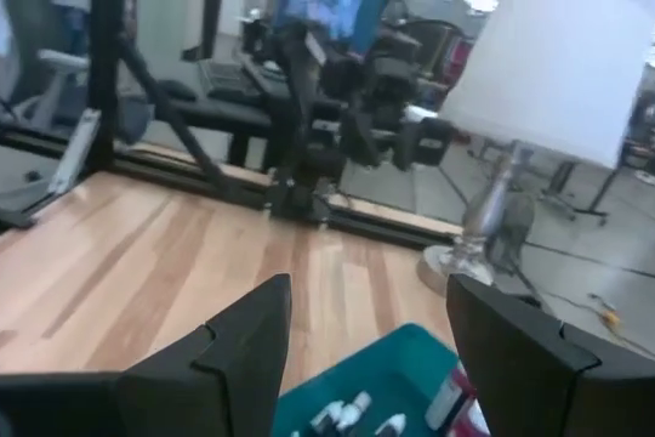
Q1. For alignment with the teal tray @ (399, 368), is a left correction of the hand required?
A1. no

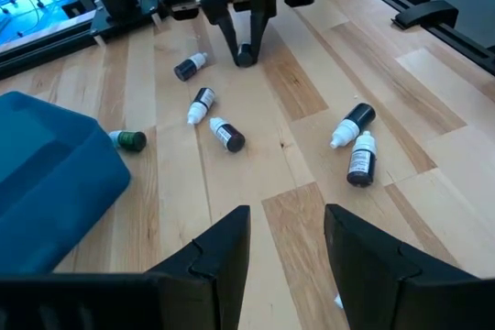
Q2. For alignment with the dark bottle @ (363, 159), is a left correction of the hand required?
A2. no

